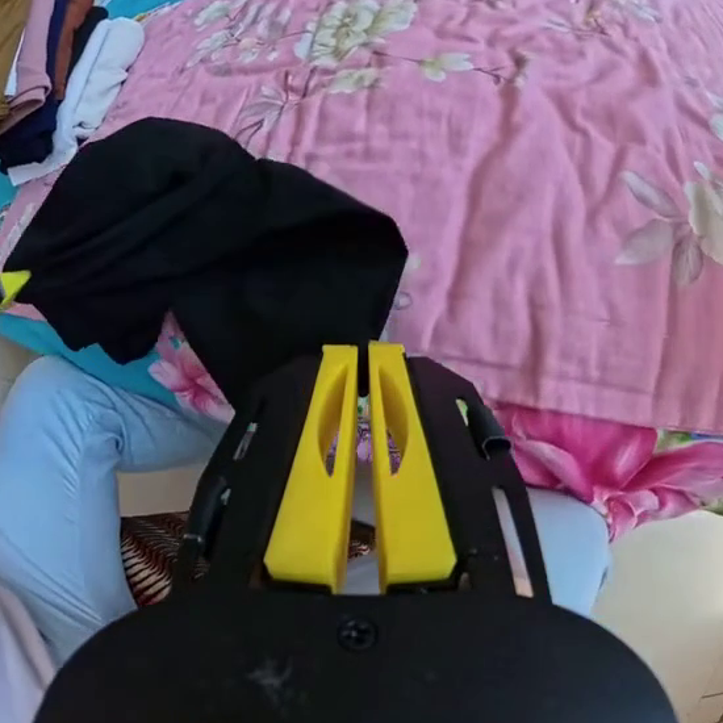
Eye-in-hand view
Is it point (383, 105) or point (686, 406) that's closer to the camera? -> Point (686, 406)
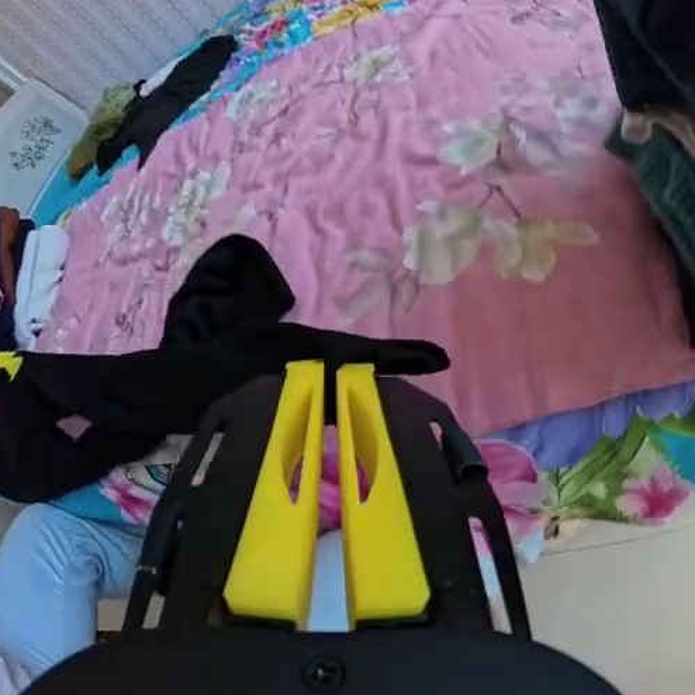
Is it point (442, 325) or point (154, 255) that's closer to the camera? -> Point (442, 325)
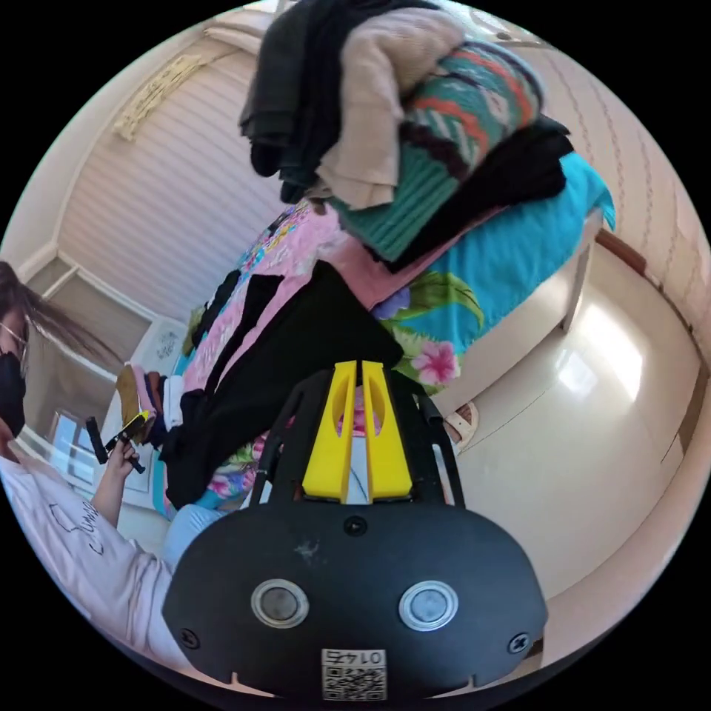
Is it point (322, 242) or point (228, 348) that's closer to the camera? -> Point (322, 242)
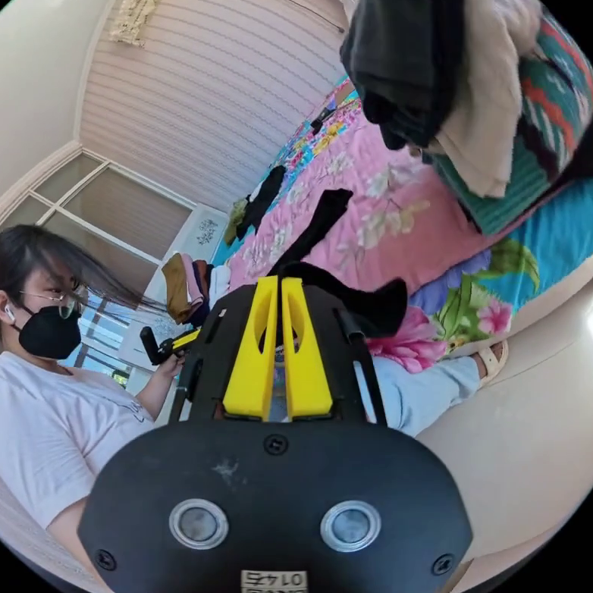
Is it point (246, 92) or point (221, 210) that's closer to the camera? -> Point (246, 92)
